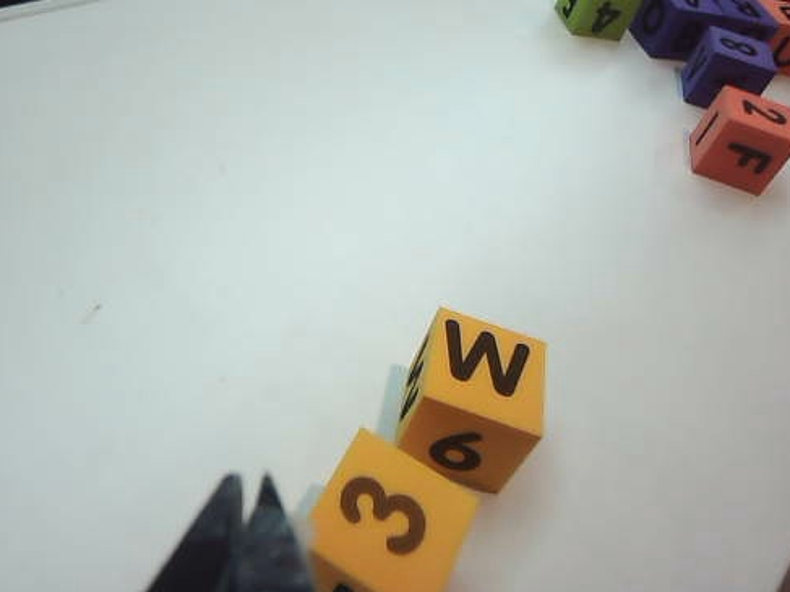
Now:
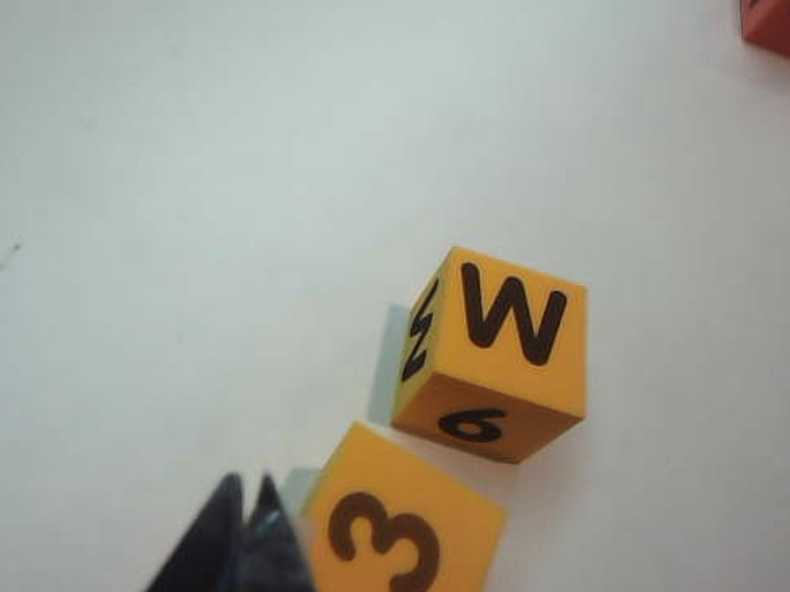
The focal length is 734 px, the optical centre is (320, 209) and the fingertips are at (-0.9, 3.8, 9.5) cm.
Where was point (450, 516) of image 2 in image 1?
[433, 498]
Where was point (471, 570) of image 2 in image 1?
[449, 540]
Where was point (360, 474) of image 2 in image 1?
[365, 464]
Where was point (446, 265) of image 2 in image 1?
[434, 322]
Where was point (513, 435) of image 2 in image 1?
[489, 462]
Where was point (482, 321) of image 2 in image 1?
[461, 362]
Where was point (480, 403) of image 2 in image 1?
[461, 427]
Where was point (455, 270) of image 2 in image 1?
[440, 324]
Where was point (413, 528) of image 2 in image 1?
[405, 504]
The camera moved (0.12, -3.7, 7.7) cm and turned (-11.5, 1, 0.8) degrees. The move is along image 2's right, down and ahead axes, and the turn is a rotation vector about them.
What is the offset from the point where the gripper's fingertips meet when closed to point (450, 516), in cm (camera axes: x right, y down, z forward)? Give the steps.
Same point in image 1: (433, 498)
Lens distortion: small
With the camera's turn undone = (433, 498) rotated by (11.5, -1, -0.8) degrees = (417, 336)
Shift in y = 336 − 516 = -180 px
Pixels from centre = 336 − 209 = 127 px
Depth = (focal length × move down − pixels from centre × move ahead) ÷ shift = (734 × (-3.7) − 127 × 7.7) ÷ (-180) = (-2715.8 − 977.9) ÷ (-180) = -3693.7 ÷ (-180) = 20.5 cm
Right of the camera = (x − centre x) × depth ÷ focal length = (450 − 320) × 20.5 ÷ 734 = 3.6 cm
Down from the camera = (y − centre y) × depth ÷ focal length = (516 − 209) × 20.5 ÷ 734 = 8.6 cm
Offset = (right, down, depth) − fingertips = (3.6, 8.6, 20.5) − (-0.9, 3.8, 9.5) = (4.5, 4.8, 11.0) cm
Would the fingertips close on that exact spot? no
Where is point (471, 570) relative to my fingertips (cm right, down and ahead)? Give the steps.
Same point in image 1: (449, 540)
Lens distortion: small
With the camera's turn undone = (449, 540) rotated by (11.5, -1, -0.8) degrees = (431, 373)
Shift in y = 373 − 570 = -197 px
Pixels from centre = 373 − 209 = 164 px
Depth = (focal length × move down − pixels from centre × move ahead) ÷ shift = (734 × (-3.7) − 164 × 7.7) ÷ (-197) = (-2715.8 − 1262.8) ÷ (-197) = -3978.6 ÷ (-197) = 20.2 cm
Right of the camera = (x − centre x) × depth ÷ focal length = (471 − 320) × 20.2 ÷ 734 = 4.2 cm
Down from the camera = (y − centre y) × depth ÷ focal length = (570 − 209) × 20.2 ÷ 734 = 9.9 cm
Offset = (right, down, depth) − fingertips = (4.2, 9.9, 20.2) − (-0.9, 3.8, 9.5) = (5.1, 6.1, 10.7) cm
Would the fingertips close on that exact spot? no
